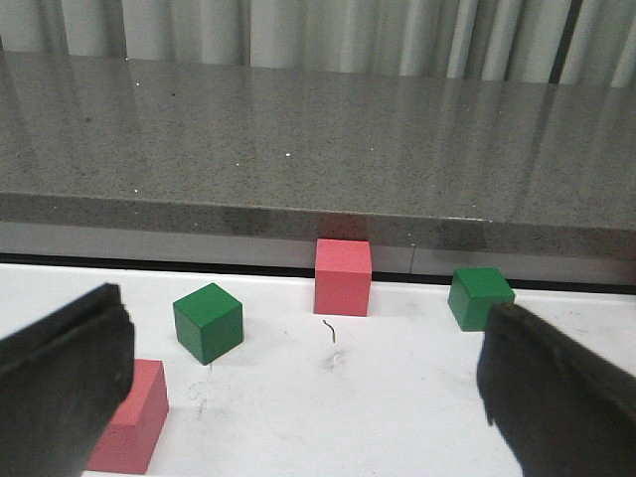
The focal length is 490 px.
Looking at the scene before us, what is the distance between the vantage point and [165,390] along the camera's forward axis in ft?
1.333

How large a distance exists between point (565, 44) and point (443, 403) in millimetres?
922

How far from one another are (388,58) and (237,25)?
34.3 centimetres

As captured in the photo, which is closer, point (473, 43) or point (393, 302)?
point (393, 302)

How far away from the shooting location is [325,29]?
42.33 inches

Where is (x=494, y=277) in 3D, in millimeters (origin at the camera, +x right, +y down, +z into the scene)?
(188, 66, 526)

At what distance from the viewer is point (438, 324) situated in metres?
0.532

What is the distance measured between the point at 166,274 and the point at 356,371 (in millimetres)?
258

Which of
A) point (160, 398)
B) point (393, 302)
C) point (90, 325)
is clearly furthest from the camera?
point (393, 302)

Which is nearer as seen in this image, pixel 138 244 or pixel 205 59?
pixel 138 244

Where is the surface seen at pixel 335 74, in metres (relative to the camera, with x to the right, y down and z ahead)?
(0.036, -0.313, 1.073)

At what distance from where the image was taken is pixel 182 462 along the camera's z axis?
1.257 ft

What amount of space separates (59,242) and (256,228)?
0.241 meters

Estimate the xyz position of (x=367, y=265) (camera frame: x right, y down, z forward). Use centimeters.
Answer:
(5.1, 5.2, 51.7)

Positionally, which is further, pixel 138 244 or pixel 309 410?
pixel 138 244

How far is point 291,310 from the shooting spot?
540 millimetres

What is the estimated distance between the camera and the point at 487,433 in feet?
1.370

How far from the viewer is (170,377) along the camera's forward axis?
0.454m

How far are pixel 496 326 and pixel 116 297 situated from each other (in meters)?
0.071

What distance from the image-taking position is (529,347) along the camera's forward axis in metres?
0.084

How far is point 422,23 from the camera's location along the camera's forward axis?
1042mm

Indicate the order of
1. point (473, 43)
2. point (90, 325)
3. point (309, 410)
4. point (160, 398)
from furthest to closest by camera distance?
1. point (473, 43)
2. point (309, 410)
3. point (160, 398)
4. point (90, 325)

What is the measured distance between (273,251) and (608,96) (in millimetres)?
830
